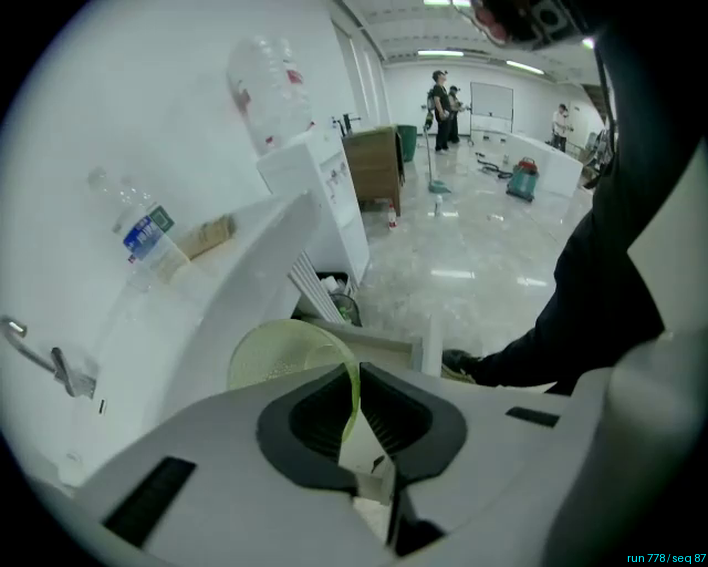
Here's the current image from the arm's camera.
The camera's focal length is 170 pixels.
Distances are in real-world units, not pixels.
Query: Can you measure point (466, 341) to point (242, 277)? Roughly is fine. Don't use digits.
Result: Ninety-five centimetres
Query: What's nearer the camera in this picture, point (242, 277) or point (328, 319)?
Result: Point (242, 277)
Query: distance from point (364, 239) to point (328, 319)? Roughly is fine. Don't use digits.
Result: Eighty-three centimetres
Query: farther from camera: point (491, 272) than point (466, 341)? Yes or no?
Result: Yes
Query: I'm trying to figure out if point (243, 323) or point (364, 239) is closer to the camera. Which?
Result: Point (243, 323)
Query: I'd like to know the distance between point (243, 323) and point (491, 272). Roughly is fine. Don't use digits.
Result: One hundred thirty centimetres
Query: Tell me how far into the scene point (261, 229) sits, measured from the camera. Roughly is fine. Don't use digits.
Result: Fourteen centimetres
